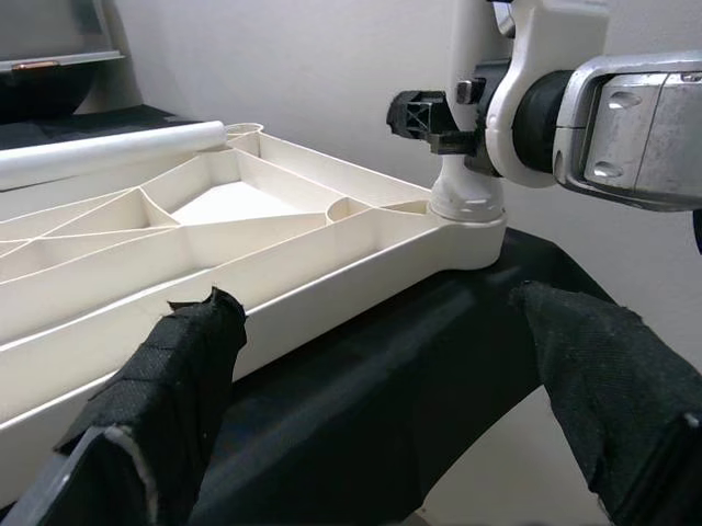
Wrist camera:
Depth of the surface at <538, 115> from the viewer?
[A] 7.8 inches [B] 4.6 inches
[A] 7.8 inches

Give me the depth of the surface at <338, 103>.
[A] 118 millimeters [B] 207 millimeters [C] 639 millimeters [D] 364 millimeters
[C] 639 millimeters

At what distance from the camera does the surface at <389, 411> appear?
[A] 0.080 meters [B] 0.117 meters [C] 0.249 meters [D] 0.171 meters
[C] 0.249 meters

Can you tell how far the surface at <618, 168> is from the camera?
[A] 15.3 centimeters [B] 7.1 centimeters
[A] 15.3 centimeters

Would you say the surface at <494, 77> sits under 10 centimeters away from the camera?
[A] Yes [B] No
[B] No

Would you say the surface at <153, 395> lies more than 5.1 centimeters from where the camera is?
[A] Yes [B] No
[A] Yes

